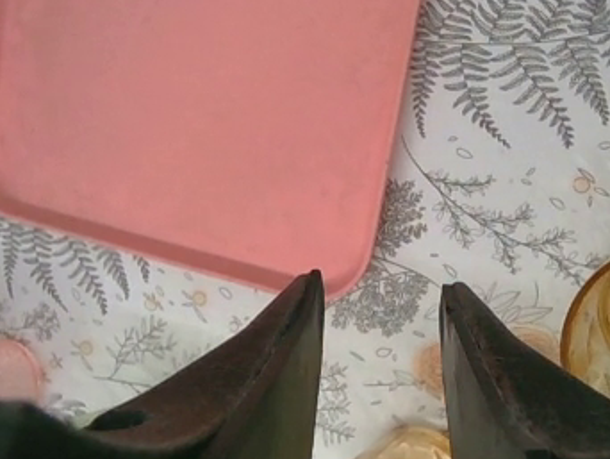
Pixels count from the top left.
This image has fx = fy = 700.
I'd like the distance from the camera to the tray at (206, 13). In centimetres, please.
39
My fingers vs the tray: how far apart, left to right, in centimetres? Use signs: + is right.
-10
